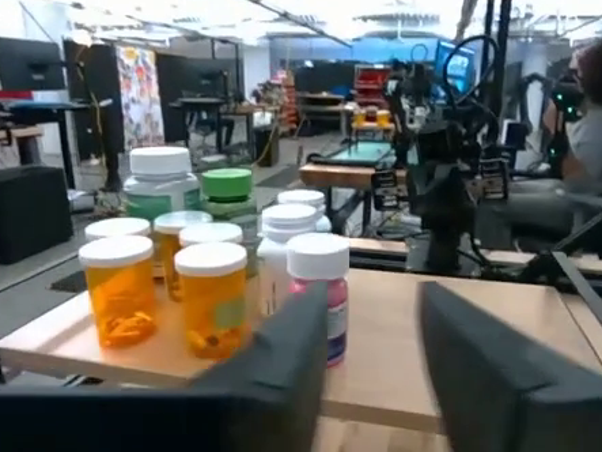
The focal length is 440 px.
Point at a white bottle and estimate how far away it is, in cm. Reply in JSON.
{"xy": [288, 219], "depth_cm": 30.8}
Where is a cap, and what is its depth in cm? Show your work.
Position in the image: (116, 251)
Endpoints: (79, 251), (152, 251)
Size in the image = 152 - 79 = 73 px
Real size: about 4.6 cm
Depth = focal length * real size / size in the image = 440 * 4.6 / 73 = 27.7 cm
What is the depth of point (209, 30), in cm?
448.0
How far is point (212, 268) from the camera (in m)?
0.269
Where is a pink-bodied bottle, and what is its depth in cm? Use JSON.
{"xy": [318, 251], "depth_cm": 26.0}
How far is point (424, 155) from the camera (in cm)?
59.0
